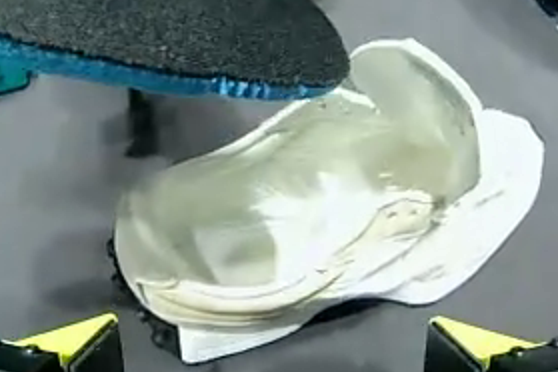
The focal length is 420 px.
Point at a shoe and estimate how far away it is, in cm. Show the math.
Location: (273, 233)
Edge pixels: (274, 117), (387, 299)
Size in the image = √((387 - 274)² + (299 - 117)²) = 214 px
Real size ≈ 11.1 cm
Depth = focal length × real size / size in the image = 420 × 11.1 / 214 = 21.8 cm
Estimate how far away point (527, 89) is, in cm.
37.7
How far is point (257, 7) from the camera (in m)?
0.112
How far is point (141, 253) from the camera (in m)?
0.173
